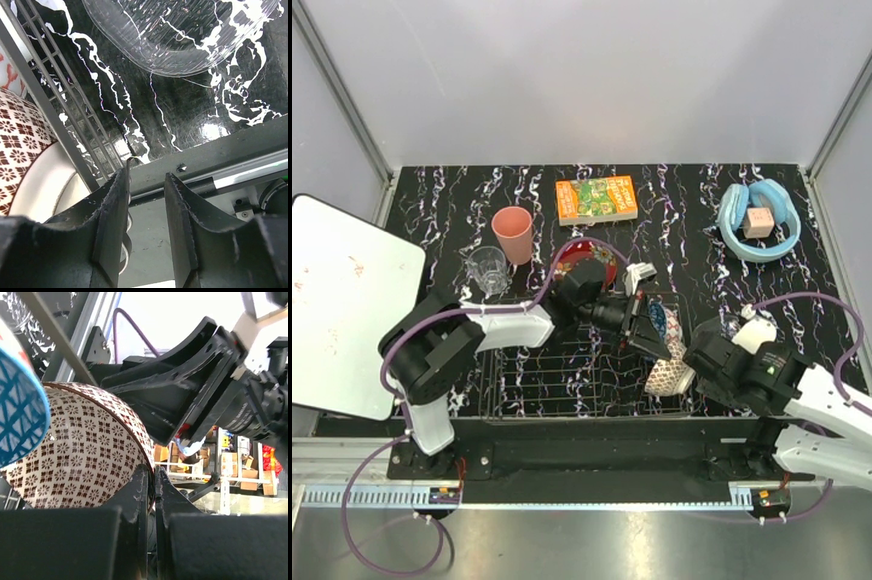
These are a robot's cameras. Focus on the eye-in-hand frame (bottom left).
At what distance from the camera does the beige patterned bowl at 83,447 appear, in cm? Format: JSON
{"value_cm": 18.0}
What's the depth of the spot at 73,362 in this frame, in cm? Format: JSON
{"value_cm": 15.9}
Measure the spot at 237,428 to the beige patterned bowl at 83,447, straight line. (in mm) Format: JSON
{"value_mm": 137}
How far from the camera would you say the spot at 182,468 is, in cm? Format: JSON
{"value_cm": 370.7}
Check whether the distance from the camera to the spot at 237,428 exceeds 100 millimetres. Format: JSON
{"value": true}
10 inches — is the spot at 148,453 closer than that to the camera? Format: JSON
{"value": true}
